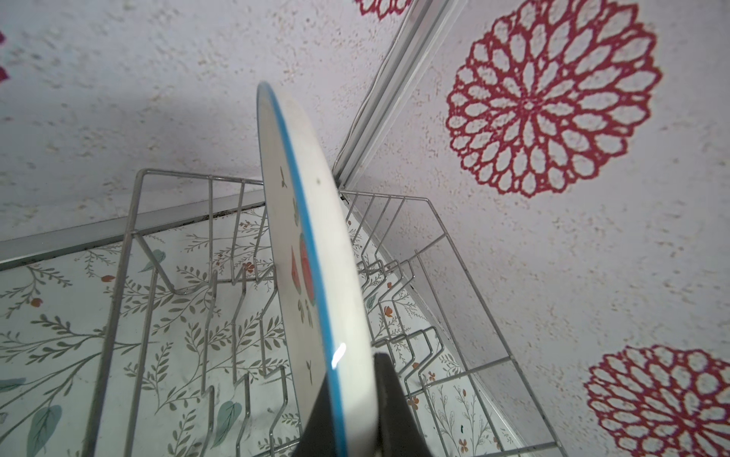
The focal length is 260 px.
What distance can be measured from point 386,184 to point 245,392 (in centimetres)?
36.1

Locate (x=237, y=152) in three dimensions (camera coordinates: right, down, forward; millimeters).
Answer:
(-171, -89, 346)

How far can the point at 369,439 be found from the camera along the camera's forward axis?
0.197ft

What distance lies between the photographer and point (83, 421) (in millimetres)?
190

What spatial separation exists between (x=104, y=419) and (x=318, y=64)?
0.380 meters

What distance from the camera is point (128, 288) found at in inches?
9.79

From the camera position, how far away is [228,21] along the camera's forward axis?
230mm

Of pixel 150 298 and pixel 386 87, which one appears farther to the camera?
pixel 386 87

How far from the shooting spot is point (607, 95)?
0.865 feet

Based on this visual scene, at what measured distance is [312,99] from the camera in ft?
1.174

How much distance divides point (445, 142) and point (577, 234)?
202 mm

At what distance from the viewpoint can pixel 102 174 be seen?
0.854ft

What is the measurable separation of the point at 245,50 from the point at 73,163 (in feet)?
0.621

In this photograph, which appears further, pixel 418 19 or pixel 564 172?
pixel 418 19

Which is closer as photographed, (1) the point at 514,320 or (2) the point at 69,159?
(2) the point at 69,159

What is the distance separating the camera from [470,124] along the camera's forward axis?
360mm

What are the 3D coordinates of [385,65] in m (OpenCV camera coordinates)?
(0.035, -0.223, 0.385)

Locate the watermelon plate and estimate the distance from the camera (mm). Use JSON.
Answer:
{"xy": [316, 237], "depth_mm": 62}
